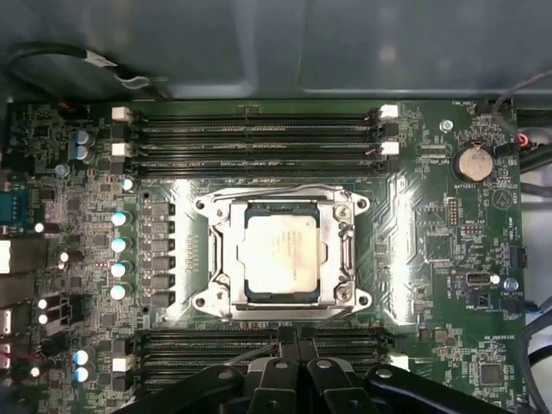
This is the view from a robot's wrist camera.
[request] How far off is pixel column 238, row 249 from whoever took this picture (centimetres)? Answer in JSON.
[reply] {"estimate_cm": 19.3}
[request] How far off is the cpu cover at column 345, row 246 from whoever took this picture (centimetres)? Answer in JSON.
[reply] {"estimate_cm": 19.3}
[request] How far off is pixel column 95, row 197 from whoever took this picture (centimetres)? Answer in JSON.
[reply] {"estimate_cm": 19.9}
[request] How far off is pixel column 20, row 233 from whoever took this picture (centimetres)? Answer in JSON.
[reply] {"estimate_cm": 19.5}
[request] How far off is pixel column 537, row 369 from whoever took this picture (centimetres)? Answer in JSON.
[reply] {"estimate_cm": 20.9}
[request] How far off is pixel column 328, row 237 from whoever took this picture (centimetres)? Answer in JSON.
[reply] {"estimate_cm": 19.2}
